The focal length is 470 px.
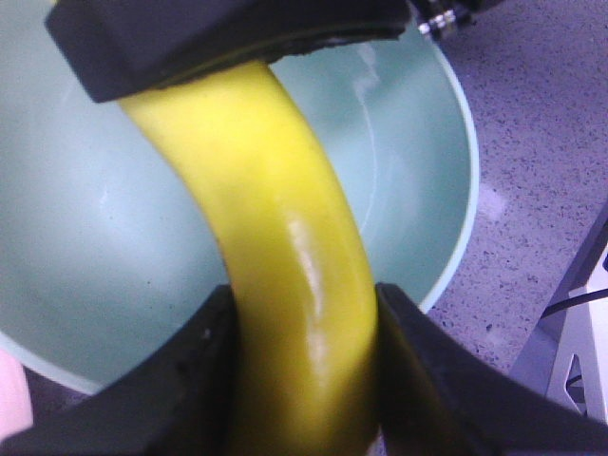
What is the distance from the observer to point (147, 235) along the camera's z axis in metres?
0.221

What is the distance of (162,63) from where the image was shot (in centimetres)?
8.3

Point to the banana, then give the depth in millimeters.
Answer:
(275, 190), 96 millimeters

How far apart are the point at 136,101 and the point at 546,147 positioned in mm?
306

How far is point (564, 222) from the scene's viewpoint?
0.306 metres

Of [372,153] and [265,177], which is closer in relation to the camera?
[265,177]

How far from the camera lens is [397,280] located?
7.15 inches

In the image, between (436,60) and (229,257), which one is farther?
(436,60)

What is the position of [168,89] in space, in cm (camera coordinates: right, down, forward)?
(-2.8, -2.5, 9.7)

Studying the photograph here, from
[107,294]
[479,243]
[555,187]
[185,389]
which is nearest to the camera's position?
[185,389]

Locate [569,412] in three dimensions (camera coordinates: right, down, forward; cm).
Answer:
(3.4, 2.6, 6.1)

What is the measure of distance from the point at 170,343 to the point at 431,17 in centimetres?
15.9

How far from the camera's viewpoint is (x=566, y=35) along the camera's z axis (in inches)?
15.01

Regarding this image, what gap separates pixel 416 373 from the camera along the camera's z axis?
0.077m

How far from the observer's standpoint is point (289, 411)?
0.310 feet

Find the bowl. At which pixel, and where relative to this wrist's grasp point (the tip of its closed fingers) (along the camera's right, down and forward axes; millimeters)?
[76,218], offset (-97, -29, 85)

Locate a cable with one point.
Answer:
(576, 301)

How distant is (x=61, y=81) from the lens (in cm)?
20.3

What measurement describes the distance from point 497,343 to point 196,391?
234 mm

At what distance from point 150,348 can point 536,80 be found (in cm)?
32.8
